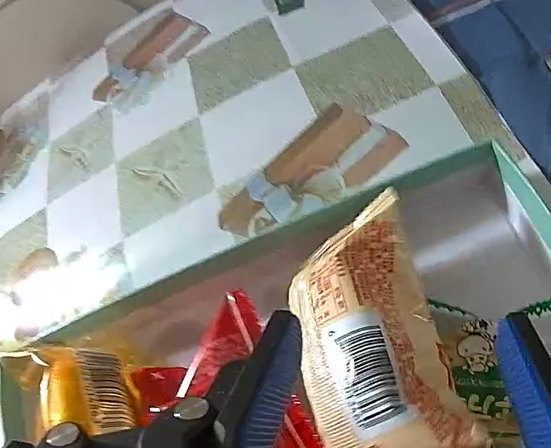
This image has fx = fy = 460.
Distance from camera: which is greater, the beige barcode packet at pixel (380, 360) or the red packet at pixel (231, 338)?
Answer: The red packet
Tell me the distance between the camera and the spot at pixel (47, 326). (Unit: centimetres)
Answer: About 26.2 centimeters
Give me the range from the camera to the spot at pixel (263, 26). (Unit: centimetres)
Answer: About 30.1 centimeters
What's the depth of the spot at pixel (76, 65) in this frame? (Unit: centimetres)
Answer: About 35.8 centimeters
